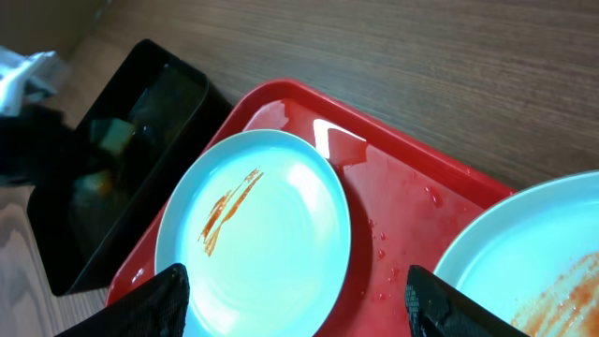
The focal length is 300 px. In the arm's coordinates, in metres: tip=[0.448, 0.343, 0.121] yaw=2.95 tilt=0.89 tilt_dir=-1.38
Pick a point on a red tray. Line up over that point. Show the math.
Red tray: pixel (416, 195)
Going straight down, the gripper lands at: (378, 284)
Error right in the picture ≈ 0.032 m
Error up in the picture ≈ 0.057 m
Picture right, in the arm's axes = (cos(yaw), sin(yaw)) = (cos(2.95), sin(2.95)) = (-0.982, 0.190)
Picture up, in the arm's axes = (-sin(yaw), cos(yaw)) = (-0.190, -0.982)
Move = error right · picture right + error up · picture up = 0.032 · (-0.982, 0.190) + 0.057 · (-0.190, -0.982) = (-0.042, -0.050) m
New position = tip + move = (0.448, 0.343) + (-0.042, -0.050) = (0.406, 0.293) m
Distance to move = √((-0.042)² + (-0.050)²) = 0.065 m
Lined up before the move (within 0.02 m)? 0.065 ≥ 0.02, so no
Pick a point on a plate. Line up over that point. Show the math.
Plate: pixel (255, 230)
Going straight down, the gripper lands at: (378, 284)
Error right in the picture ≈ -0.098 m
Error up in the picture ≈ 0.042 m
Picture right, in the arm's axes = (cos(yaw), sin(yaw)) = (cos(2.95), sin(2.95)) = (-0.982, 0.190)
Picture up, in the arm's axes = (-sin(yaw), cos(yaw)) = (-0.190, -0.982)
Move = error right · picture right + error up · picture up = -0.098 · (-0.982, 0.190) + 0.042 · (-0.190, -0.982) = (0.088, -0.060) m
New position = tip + move = (0.448, 0.343) + (0.088, -0.060) = (0.536, 0.283) m
Distance to move = √(0.088² + (-0.060)²) = 0.107 m
Lined up before the move (within 0.02 m)? 0.107 ≥ 0.02, so no
